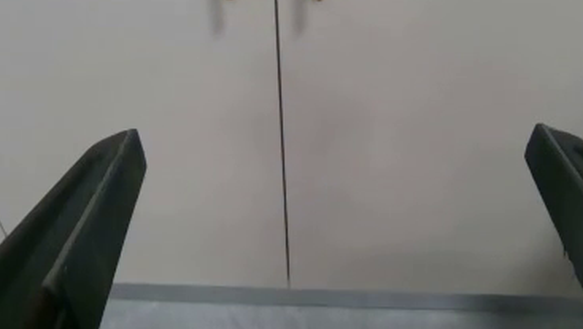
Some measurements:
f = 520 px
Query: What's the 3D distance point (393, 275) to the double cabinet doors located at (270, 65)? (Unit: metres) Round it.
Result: Estimated: 0.38 metres.
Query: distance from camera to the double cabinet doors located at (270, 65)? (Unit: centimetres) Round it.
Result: It's roughly 54 centimetres from the lens.
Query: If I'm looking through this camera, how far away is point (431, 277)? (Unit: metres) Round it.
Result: The camera is 0.75 metres from point (431, 277).
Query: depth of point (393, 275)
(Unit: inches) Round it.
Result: It's 30 inches away.
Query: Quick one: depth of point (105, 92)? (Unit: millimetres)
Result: It's roughly 578 millimetres from the lens.
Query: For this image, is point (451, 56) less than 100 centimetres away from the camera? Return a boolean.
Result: True
